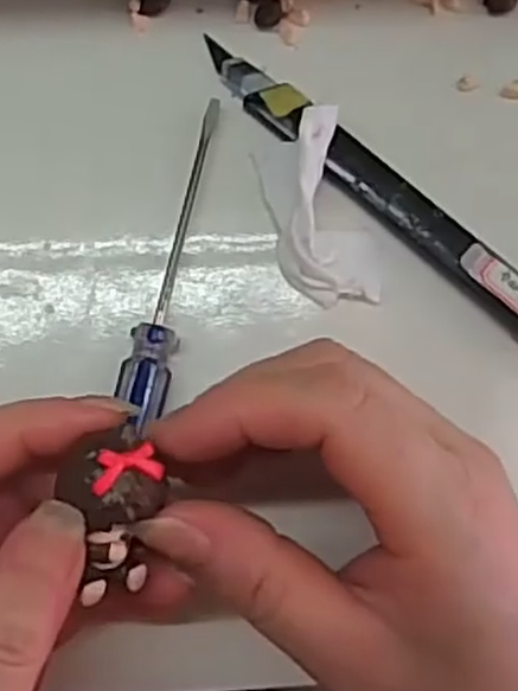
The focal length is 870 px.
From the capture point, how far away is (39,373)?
27.2 centimetres

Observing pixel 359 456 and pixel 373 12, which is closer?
pixel 359 456

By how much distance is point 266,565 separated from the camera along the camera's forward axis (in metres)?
0.203

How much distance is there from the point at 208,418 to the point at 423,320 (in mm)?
109

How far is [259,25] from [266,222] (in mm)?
68

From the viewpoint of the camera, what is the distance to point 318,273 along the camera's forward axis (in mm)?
273

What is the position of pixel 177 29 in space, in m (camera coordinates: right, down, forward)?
(-0.028, -0.107, 0.285)

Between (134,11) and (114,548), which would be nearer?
(114,548)

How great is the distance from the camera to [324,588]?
0.205 m

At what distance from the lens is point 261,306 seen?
0.918ft

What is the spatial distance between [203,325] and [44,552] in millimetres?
102

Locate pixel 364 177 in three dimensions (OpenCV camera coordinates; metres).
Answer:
(0.034, -0.054, 0.276)

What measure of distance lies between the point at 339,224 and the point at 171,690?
0.499 ft

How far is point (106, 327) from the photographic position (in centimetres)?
27.4

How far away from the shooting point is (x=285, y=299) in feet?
0.920

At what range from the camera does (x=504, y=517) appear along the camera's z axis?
20.5 cm

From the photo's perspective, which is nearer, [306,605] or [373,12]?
[306,605]

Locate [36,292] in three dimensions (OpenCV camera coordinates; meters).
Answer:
(-0.071, -0.017, 0.274)

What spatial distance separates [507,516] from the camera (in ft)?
0.677

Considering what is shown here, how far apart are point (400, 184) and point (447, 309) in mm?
44
